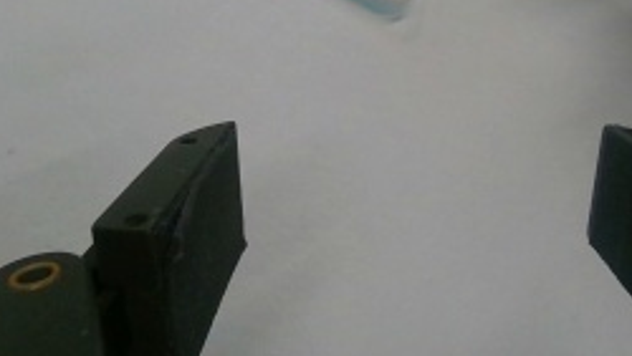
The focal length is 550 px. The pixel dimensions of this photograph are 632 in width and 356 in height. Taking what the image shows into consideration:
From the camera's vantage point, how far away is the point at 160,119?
0.178 meters

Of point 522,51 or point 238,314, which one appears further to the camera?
point 522,51

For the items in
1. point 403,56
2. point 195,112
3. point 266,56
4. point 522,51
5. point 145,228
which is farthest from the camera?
point 522,51

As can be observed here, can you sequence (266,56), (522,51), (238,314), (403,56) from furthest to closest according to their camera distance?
1. (522,51)
2. (403,56)
3. (266,56)
4. (238,314)

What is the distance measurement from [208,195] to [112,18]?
130 mm

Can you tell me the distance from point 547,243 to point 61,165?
17.3cm

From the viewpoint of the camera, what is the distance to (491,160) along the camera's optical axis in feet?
0.733

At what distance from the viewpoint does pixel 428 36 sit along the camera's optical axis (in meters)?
0.249

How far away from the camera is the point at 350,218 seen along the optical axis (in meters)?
0.185

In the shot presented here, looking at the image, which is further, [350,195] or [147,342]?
[350,195]

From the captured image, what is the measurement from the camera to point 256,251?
0.550ft

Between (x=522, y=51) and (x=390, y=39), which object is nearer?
(x=390, y=39)

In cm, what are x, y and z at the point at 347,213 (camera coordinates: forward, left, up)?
(18.6, -1.1, -1.2)

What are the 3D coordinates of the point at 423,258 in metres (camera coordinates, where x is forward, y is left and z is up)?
(0.187, -0.037, -0.028)

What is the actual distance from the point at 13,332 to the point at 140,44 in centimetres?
14.7

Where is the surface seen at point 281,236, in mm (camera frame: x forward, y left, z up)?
(173, 10, -18)

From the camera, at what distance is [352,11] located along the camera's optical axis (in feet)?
0.783

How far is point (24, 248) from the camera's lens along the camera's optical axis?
0.146m

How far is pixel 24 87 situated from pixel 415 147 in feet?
0.437

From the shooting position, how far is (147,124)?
0.176 meters

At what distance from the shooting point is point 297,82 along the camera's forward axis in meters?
0.207

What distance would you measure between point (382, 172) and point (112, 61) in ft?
0.324

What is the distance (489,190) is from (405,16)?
0.092 metres
